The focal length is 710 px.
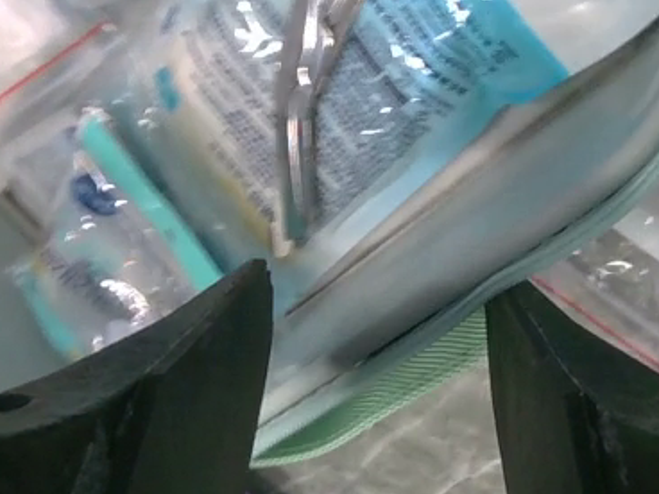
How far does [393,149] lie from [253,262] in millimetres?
58

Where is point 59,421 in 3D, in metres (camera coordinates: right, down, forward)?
(-0.025, 0.016, 0.070)

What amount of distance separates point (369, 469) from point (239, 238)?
0.381 ft

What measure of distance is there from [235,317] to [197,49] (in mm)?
111

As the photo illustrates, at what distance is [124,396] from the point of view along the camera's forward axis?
0.082 meters

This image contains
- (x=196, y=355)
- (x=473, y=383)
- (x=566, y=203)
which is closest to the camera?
(x=196, y=355)

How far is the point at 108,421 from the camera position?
0.074 meters

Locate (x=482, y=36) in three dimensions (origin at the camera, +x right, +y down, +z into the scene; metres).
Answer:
(0.035, -0.048, 0.156)

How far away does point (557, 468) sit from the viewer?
0.077 m

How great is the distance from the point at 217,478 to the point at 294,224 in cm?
11.0

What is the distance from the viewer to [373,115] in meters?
0.180

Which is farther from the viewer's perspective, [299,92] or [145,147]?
[145,147]

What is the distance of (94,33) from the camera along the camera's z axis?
21.3cm

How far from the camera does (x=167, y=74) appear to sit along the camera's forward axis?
0.215m

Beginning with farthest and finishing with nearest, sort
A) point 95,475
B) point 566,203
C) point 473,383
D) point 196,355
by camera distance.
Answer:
1. point 473,383
2. point 566,203
3. point 196,355
4. point 95,475

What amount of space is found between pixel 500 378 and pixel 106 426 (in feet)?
0.231

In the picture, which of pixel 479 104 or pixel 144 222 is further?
pixel 144 222

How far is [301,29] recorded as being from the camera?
0.180 m

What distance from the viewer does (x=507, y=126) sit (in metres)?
0.177

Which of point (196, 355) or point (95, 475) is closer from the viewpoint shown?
point (95, 475)

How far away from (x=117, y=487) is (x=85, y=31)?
0.172 metres

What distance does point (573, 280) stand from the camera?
20.6cm

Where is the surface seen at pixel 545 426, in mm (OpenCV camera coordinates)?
(26, 22, 84)
